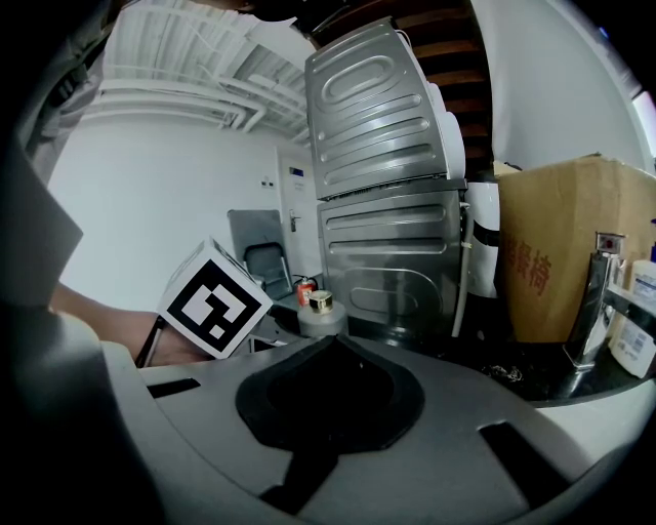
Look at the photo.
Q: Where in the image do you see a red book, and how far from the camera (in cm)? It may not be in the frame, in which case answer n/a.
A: n/a
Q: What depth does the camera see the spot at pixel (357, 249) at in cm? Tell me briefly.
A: The camera is separated from the spot at pixel (357, 249) by 54.0 centimetres.
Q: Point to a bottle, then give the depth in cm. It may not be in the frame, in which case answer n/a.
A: (321, 306), 19.4 centimetres
